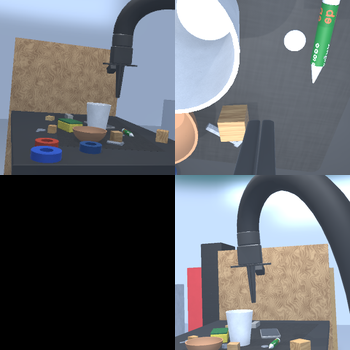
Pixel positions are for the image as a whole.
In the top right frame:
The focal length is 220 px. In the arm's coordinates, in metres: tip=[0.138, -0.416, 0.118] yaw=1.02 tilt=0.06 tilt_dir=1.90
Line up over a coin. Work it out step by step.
Coin: pixel (294, 40)
Where the gripper would land: (265, 40)
Error right in the picture ≈ 0.030 m
Error up in the picture ≈ 0.001 m
Picture right, in the arm's axes = (cos(yaw), sin(yaw)) = (cos(1.02), sin(1.02)) = (0.523, 0.852)
Picture up, in the arm's axes = (-sin(yaw), cos(yaw)) = (-0.852, 0.523)
Move = error right * picture right + error up * picture up = 0.030 * (0.523, 0.852) + 0.001 * (-0.852, 0.523) = (0.015, 0.026) m
Target = tip + move = (0.138, -0.416) + (0.015, 0.026) = (0.153, -0.390) m
Distance to move = sqrt(0.015^2 + 0.026^2) = 0.030 m
Lined up to begin with (within 0.02 m)? 0.030 >= 0.02, so no
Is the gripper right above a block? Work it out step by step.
Block: pixel (233, 123)
Where the gripper would land: (265, 40)
Error right in the picture ≈ -0.038 m
Error up in the picture ≈ -0.081 m
Picture right, in the arm's axes = (cos(yaw), sin(yaw)) = (cos(1.02), sin(1.02)) = (0.523, 0.852)
Picture up, in the arm's axes = (-sin(yaw), cos(yaw)) = (-0.852, 0.523)
Move = error right * picture right + error up * picture up = -0.038 * (0.523, 0.852) + (-0.081) * (-0.852, 0.523) = (0.049, -0.075) m
Target = tip + move = (0.138, -0.416) + (0.049, -0.075) = (0.187, -0.491) m
Distance to move = sqrt(0.049^2 + (-0.075)^2) = 0.090 m
Lined up (within 0.02 m)? 0.090 >= 0.02, so no
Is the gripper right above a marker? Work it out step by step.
Marker: pixel (324, 32)
Where the gripper would land: (265, 40)
Error right in the picture ≈ 0.058 m
Error up in the picture ≈ 0.013 m
Picture right, in the arm's axes = (cos(yaw), sin(yaw)) = (cos(1.02), sin(1.02)) = (0.523, 0.852)
Picture up, in the arm's axes = (-sin(yaw), cos(yaw)) = (-0.852, 0.523)
Move = error right * picture right + error up * picture up = 0.058 * (0.523, 0.852) + 0.013 * (-0.852, 0.523) = (0.019, 0.056) m
Target = tip + move = (0.138, -0.416) + (0.019, 0.056) = (0.157, -0.360) m
Distance to move = sqrt(0.019^2 + 0.056^2) = 0.059 m
Lined up (within 0.02 m)? 0.059 >= 0.02, so no
